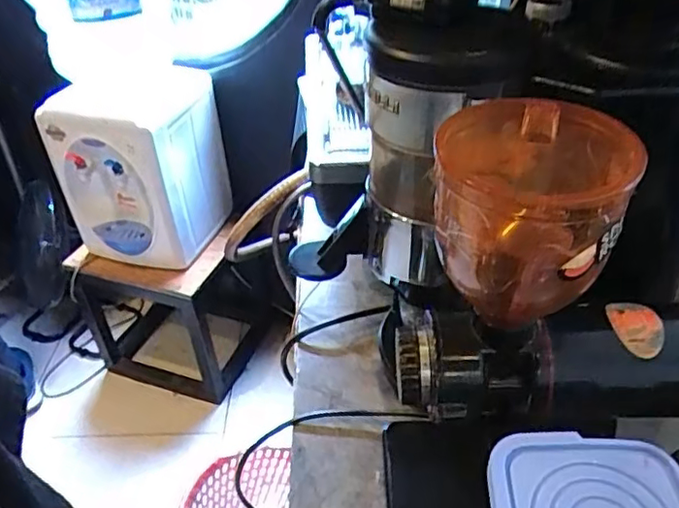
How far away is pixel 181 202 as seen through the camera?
1364mm

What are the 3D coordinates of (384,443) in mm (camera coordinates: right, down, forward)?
(43, 179, 553)

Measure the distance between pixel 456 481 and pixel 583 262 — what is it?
0.30 metres

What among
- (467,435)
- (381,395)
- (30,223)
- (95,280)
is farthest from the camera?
(30,223)

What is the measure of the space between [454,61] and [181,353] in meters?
1.56

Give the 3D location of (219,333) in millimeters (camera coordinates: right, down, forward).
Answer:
(-394, 263, 1926)

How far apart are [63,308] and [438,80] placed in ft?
5.76

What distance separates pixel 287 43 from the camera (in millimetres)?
1149

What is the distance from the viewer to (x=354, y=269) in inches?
28.93

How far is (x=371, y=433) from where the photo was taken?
0.57 metres

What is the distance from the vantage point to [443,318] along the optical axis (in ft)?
1.35

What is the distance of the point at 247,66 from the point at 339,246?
3.092ft

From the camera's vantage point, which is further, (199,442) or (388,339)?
(199,442)

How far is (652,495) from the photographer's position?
1.034 ft

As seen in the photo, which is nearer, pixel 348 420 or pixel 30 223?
pixel 348 420

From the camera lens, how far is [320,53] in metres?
0.87

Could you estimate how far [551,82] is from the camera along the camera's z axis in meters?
0.38

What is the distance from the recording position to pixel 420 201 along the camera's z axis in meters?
0.44

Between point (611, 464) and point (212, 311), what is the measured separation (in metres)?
1.75

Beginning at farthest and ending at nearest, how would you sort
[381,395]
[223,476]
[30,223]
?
1. [30,223]
2. [223,476]
3. [381,395]

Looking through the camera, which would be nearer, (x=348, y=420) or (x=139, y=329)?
(x=348, y=420)

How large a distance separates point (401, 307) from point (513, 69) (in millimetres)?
243

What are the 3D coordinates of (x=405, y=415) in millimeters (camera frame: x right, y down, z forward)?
(64, 156, 565)
